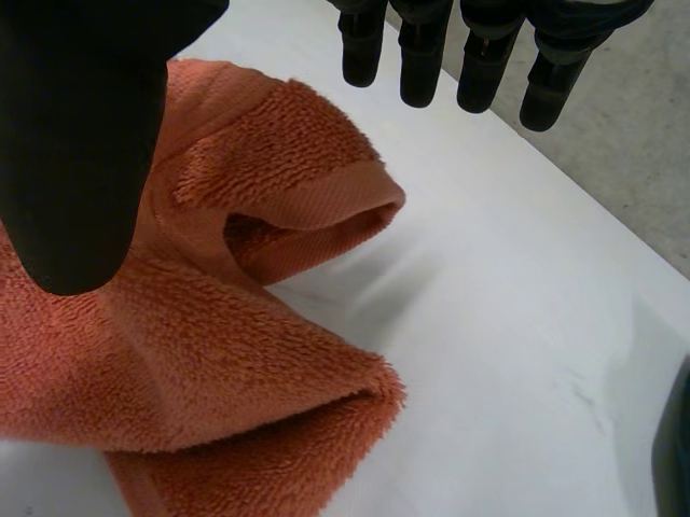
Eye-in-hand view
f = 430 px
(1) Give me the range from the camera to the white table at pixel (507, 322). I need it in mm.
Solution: 301 millimetres
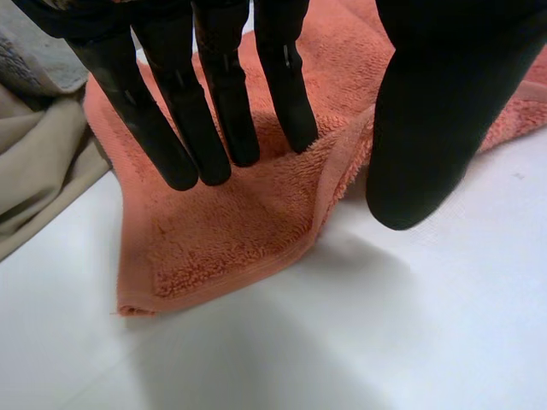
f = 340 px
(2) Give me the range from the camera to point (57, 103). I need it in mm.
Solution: 248 millimetres
